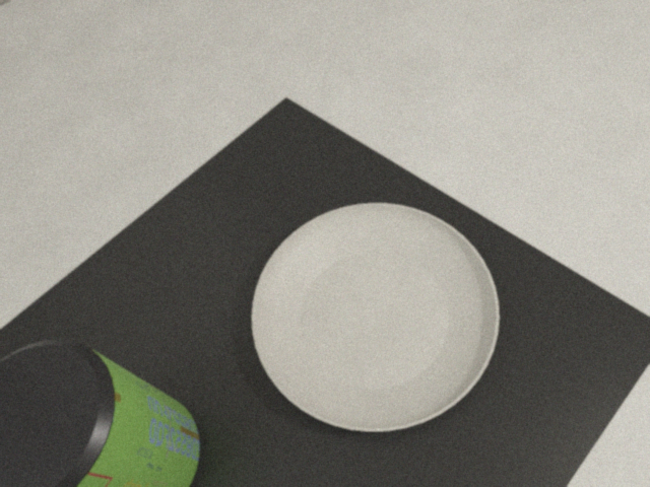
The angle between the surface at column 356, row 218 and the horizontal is 41°.
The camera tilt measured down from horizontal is 58°.
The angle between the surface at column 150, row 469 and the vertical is 0°.
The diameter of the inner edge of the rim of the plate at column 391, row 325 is 14.9 cm.
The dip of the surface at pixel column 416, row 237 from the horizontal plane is 29°.
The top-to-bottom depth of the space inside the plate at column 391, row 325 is 1.9 cm.
